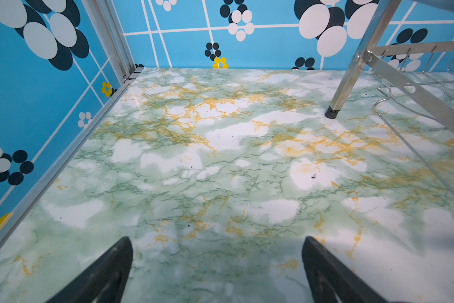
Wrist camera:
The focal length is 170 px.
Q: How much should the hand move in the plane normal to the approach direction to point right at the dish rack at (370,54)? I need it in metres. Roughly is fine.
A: right: 0.18 metres / up: 0.09 metres
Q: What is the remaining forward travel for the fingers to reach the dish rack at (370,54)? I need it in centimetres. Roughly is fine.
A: 16 centimetres
